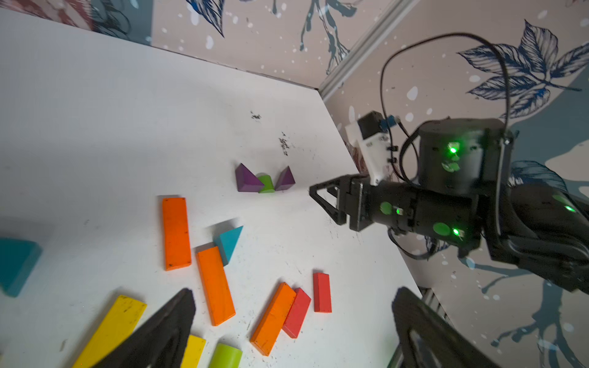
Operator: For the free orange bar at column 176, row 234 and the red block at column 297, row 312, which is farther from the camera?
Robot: the red block
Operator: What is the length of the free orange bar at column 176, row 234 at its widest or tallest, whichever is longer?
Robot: about 3.5 in
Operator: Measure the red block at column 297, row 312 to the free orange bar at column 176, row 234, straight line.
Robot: about 8.4 in
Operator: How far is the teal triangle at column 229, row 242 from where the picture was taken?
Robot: about 11.7 in
